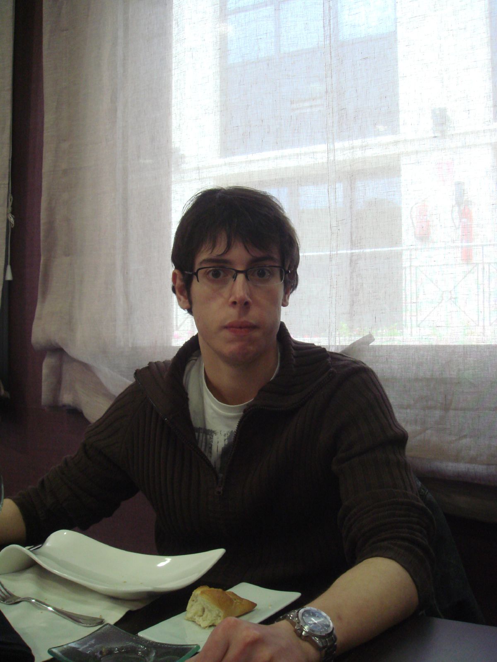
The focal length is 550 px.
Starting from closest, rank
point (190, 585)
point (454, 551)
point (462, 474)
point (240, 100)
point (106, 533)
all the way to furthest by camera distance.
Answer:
point (190, 585)
point (454, 551)
point (462, 474)
point (240, 100)
point (106, 533)

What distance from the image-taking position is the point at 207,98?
1651mm

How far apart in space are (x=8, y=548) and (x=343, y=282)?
0.95 meters

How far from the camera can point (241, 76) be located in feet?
5.17

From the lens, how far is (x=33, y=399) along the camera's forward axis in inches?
84.3

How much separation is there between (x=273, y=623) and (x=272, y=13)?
4.93ft

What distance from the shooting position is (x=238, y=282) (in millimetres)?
1098

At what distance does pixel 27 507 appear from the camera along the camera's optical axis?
43.9 inches

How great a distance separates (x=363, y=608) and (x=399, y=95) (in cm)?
115

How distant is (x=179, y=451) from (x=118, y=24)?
58.3 inches

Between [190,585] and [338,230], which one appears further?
[338,230]

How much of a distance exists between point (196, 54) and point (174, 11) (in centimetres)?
19

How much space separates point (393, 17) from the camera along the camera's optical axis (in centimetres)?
136

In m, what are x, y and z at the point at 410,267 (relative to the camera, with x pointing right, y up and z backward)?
(0.39, 0.15, -1.32)

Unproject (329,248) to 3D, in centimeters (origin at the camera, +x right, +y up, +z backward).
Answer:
(21, 21, -143)

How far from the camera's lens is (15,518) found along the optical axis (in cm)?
108

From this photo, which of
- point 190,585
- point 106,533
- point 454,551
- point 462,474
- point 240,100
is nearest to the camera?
point 190,585

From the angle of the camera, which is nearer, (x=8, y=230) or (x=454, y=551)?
(x=454, y=551)

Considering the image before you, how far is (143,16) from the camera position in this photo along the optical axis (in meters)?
1.79

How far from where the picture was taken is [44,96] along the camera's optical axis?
6.50 feet

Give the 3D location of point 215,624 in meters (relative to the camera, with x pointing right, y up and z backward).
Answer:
(-0.04, -0.34, -0.64)

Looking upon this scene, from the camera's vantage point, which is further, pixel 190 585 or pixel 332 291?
pixel 332 291

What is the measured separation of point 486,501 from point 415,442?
20 cm
